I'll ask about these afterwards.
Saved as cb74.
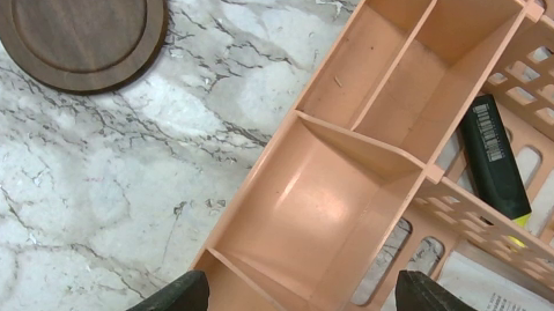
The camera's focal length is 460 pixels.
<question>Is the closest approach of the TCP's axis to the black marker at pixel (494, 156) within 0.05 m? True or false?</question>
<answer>false</answer>
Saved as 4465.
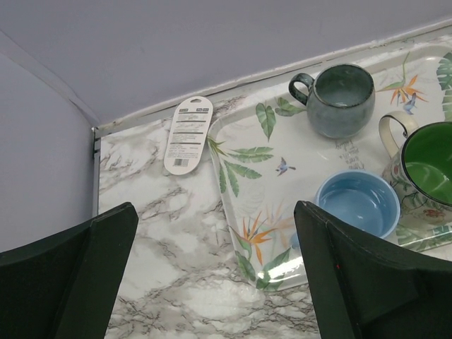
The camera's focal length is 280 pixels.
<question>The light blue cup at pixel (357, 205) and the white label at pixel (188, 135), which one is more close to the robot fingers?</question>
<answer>the light blue cup</answer>
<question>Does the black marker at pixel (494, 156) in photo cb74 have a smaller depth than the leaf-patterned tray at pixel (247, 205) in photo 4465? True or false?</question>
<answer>true</answer>
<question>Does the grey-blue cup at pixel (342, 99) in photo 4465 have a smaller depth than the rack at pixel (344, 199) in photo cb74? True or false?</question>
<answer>false</answer>
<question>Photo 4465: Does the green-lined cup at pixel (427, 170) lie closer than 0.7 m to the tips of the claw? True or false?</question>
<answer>true</answer>
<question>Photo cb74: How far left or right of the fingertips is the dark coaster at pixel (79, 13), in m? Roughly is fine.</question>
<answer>left 0.12 m</answer>
